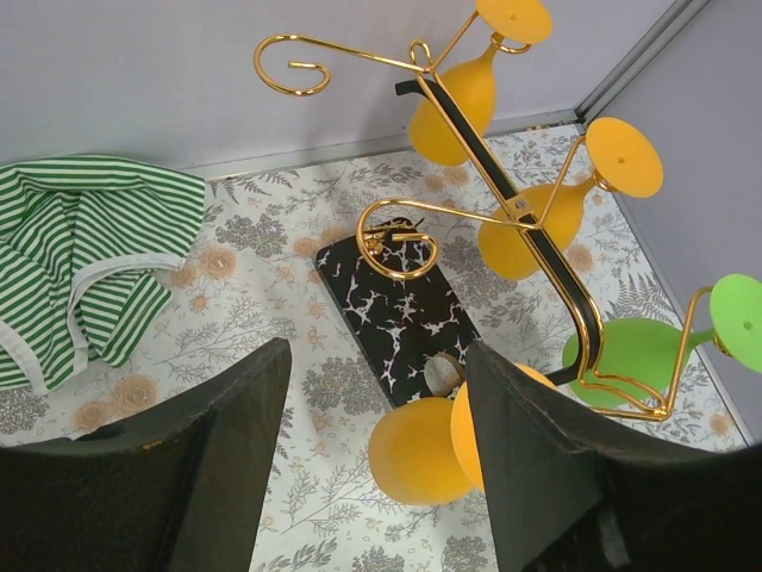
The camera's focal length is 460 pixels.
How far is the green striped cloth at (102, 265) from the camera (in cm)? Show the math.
Real span ≈ 22.4 cm
Opposite edges: (102, 156), (102, 359)
Apparent span = 359 - 156 = 203 px
Depth = focal length × real span / apparent span = 460 × 22.4 / 203 = 50.8 cm
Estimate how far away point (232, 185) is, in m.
0.589
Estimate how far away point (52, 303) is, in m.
0.464
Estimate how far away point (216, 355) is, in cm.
51.2
